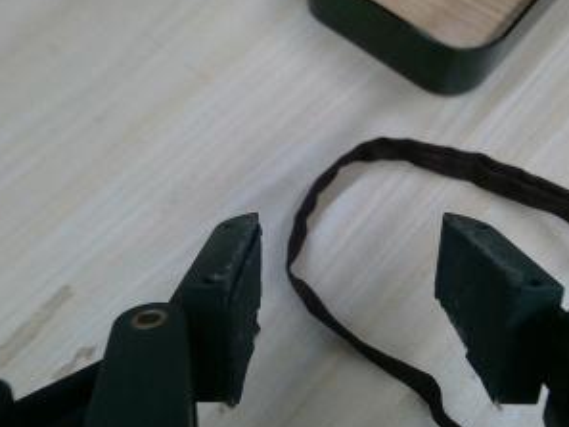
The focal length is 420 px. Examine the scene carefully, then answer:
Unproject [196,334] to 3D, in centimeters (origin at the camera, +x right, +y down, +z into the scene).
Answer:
(-1.5, 2.1, 7.4)

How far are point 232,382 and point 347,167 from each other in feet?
0.375

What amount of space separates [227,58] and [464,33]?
0.353ft

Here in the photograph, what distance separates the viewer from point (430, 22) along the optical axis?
0.584 ft

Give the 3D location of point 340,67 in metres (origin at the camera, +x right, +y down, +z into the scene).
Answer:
(0.026, -0.066, 0.188)

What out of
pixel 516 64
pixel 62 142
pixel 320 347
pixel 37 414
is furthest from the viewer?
pixel 62 142

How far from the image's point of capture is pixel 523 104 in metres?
0.169

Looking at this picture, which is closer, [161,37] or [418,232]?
[418,232]

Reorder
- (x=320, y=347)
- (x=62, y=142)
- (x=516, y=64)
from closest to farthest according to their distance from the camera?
1. (x=320, y=347)
2. (x=516, y=64)
3. (x=62, y=142)

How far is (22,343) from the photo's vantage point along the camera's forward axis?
6.63 inches

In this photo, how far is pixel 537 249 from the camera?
0.150 meters

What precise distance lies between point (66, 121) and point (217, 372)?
6.70 inches

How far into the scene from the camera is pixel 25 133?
202 mm

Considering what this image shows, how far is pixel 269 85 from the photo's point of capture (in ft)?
0.625

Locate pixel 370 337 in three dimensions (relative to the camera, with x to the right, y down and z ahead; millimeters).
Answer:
(32, 46, 149)

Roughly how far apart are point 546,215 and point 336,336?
0.094m

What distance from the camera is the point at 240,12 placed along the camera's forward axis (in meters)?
0.207

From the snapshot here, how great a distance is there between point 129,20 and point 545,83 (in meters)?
0.200

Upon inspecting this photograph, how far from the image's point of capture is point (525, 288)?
0.067 metres

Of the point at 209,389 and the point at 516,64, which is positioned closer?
the point at 209,389

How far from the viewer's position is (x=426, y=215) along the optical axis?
0.160 meters

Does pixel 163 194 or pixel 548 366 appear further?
pixel 163 194
